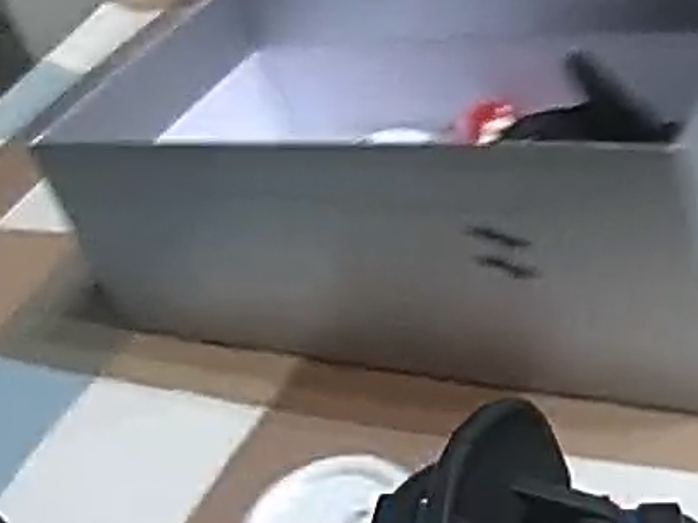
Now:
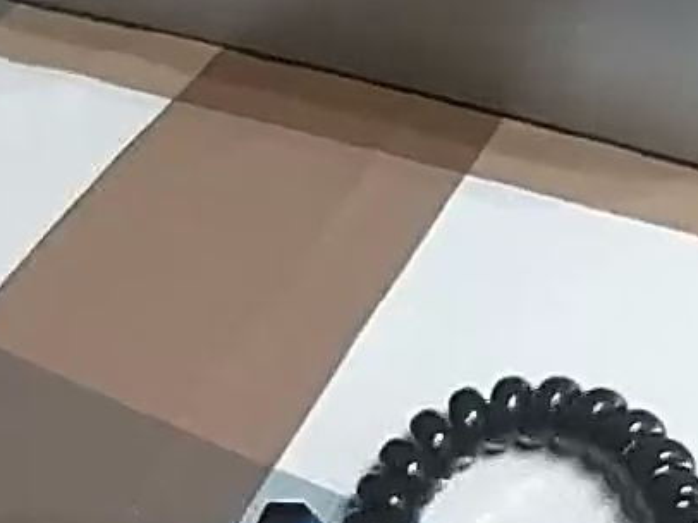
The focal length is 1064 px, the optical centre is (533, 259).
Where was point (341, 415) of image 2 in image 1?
out of view
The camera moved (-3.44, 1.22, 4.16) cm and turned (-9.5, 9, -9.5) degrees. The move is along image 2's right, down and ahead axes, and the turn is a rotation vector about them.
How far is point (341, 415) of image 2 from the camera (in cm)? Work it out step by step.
Match in image 1: out of view, so can't triangulate
Depth by eye ≈ 14.4 cm
